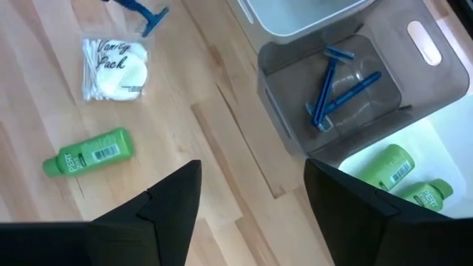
From the hand's current position, the razor bin located at (333, 81) is to the right.
Counting only the direction the gripper points, the razor bin located at (333, 81) is ahead of the jaw tips by 23 cm.
